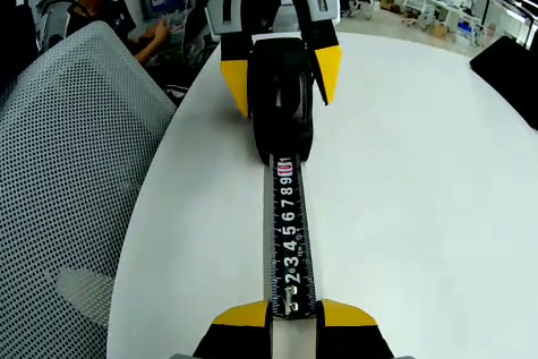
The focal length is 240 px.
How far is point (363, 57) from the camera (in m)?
0.348
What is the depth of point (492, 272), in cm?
12.7
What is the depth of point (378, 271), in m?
0.139
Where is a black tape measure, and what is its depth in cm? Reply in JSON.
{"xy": [293, 300], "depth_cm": 11.5}
